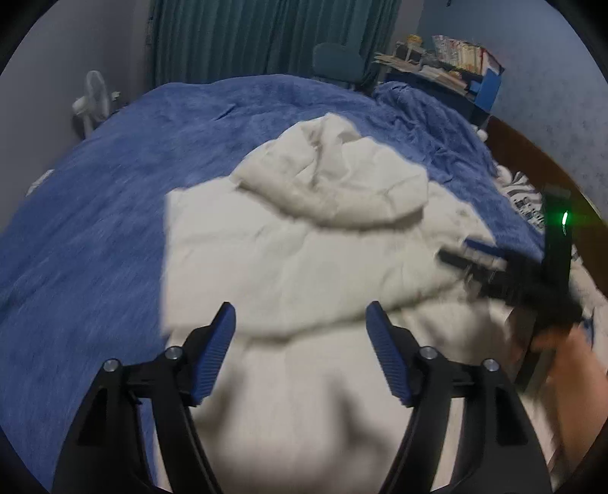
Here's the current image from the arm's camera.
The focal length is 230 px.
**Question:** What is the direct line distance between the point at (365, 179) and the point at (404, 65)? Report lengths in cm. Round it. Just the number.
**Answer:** 157

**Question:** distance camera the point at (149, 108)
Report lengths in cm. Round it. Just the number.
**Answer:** 51

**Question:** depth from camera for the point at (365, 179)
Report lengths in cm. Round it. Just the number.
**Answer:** 30

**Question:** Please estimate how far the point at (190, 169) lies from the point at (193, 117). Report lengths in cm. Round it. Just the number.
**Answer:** 32

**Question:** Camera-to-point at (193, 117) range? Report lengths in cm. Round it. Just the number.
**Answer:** 52

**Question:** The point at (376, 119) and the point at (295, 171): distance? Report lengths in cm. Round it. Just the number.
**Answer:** 60

